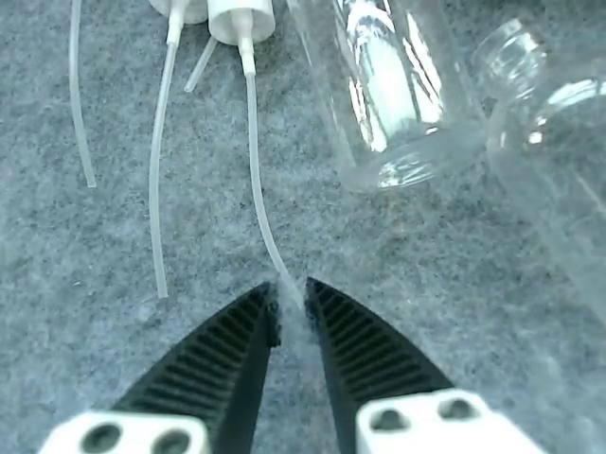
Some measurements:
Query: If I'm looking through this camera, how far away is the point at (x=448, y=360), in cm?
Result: 13.1 cm
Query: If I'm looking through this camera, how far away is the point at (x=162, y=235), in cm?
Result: 15.8 cm
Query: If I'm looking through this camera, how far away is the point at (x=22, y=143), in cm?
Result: 17.8 cm
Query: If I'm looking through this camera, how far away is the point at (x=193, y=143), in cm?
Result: 16.1 cm
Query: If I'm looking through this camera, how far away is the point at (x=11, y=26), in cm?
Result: 19.0 cm
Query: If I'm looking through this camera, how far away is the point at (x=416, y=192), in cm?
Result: 14.2 cm
